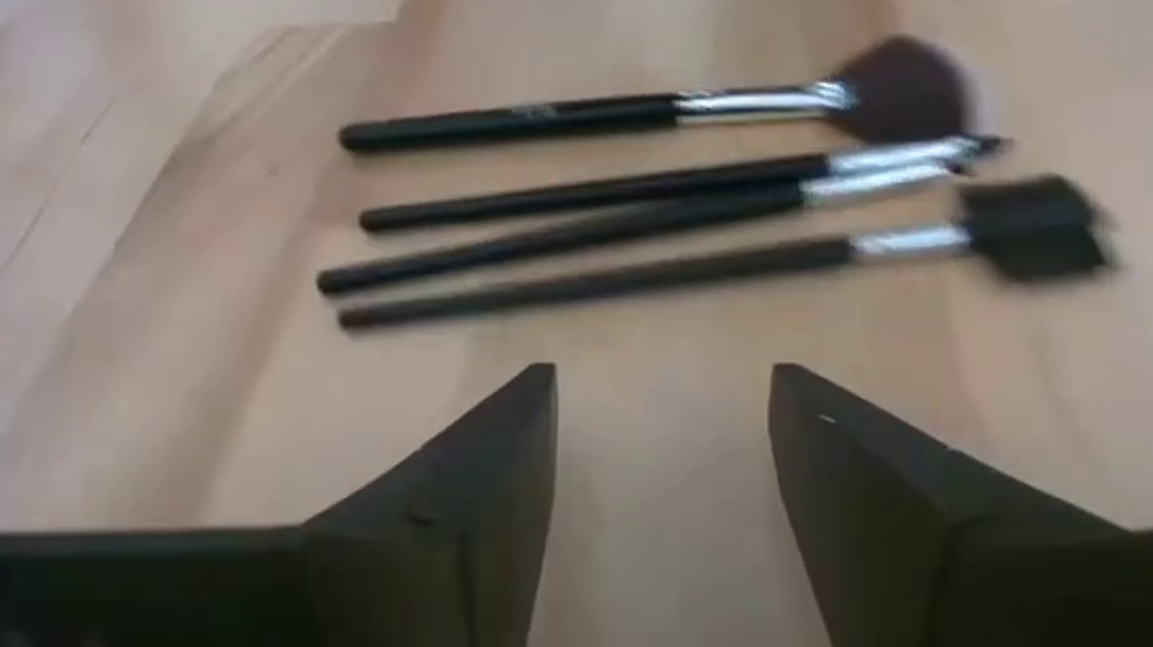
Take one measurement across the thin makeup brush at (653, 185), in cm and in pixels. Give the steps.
True size ≈ 14.6 cm
Edge pixels: (359, 218), (1002, 146)
Size in pixels = √((1002 − 359)² + (218 − 146)²) = 647 px
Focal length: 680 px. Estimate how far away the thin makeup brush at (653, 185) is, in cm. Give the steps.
Depth = focal length × true size ÷ size in pixels = 680 × 14.6 ÷ 647 = 15.3 cm
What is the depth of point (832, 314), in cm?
13.0
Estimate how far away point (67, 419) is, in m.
0.13
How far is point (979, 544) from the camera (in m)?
0.06
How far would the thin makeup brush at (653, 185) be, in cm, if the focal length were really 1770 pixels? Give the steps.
Depth = focal length × true size ÷ size in pixels = 1770 × 14.6 ÷ 647 = 39.9 cm
